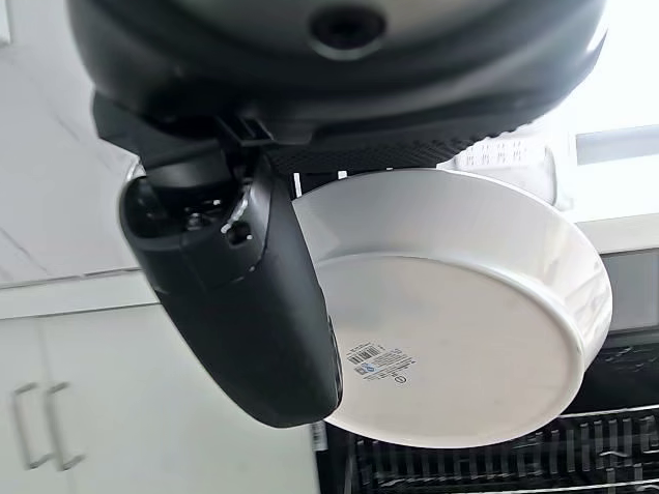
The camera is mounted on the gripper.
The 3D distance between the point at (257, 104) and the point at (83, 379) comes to fifty-six centimetres.
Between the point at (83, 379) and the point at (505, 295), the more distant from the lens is the point at (83, 379).
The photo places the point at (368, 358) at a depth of thirteen centimetres.
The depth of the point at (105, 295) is thirty-nine centimetres.
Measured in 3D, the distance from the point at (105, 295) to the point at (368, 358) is forty centimetres.
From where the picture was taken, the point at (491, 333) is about eleven centimetres away.
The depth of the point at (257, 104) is five centimetres.
